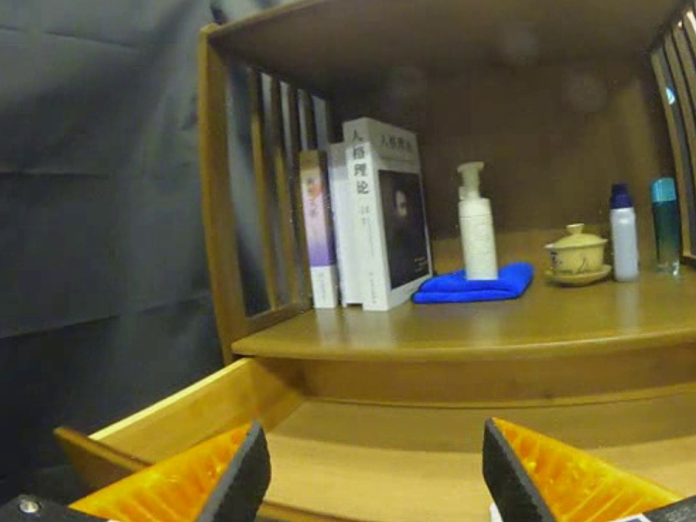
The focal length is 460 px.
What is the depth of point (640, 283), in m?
0.486
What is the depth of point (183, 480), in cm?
9.9
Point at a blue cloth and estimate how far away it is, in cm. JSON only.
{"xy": [449, 289], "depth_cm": 56.3}
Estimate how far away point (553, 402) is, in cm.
42.8
